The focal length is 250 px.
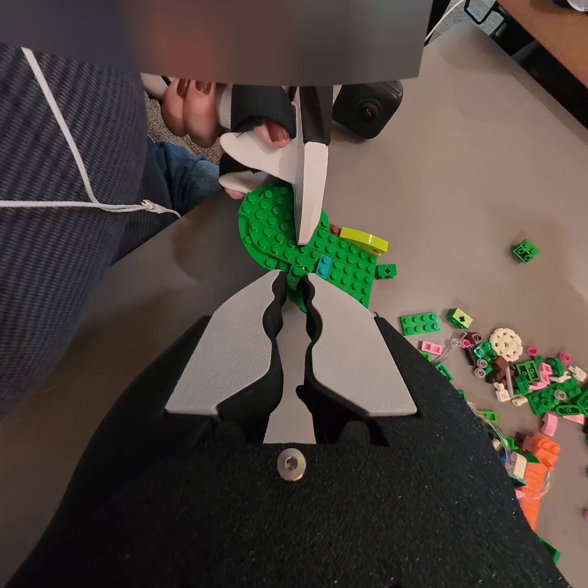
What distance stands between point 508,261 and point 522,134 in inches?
5.73

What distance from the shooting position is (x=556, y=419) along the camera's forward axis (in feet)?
0.664

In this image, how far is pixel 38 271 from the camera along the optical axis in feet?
0.357

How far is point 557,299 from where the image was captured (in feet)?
0.748

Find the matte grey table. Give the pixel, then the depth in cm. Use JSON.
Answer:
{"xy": [445, 190], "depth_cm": 23.8}

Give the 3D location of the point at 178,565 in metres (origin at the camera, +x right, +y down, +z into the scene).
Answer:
(-0.018, 0.042, 0.038)

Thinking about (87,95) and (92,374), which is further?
(92,374)

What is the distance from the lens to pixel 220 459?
0.050 metres

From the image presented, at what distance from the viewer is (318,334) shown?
0.087 m

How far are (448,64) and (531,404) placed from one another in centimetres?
34.6

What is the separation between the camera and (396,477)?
0.156 ft

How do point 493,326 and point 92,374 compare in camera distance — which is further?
point 493,326

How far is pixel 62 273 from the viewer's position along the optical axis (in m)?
0.119

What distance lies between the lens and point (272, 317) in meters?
0.097

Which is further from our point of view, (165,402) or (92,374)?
(92,374)

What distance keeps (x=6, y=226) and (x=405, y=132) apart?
299 mm

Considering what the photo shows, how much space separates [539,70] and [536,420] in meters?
0.378

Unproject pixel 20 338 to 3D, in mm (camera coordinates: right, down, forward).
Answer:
(-123, 20, 111)
